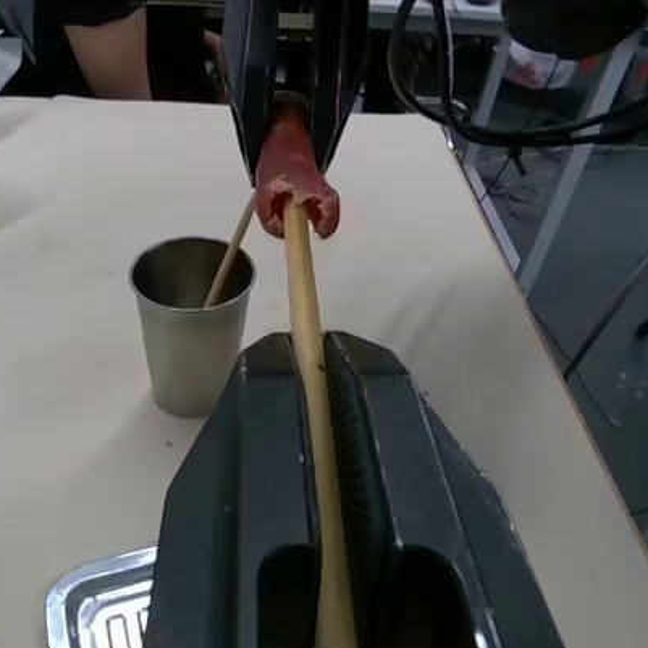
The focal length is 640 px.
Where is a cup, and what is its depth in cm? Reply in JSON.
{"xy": [193, 341], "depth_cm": 30.3}
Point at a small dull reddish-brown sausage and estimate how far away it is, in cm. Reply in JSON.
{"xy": [286, 168], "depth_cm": 13.4}
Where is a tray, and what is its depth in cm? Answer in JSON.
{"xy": [96, 608], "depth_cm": 25.5}
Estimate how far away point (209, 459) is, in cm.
6.9
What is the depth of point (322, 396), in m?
0.084
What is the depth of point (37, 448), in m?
0.326
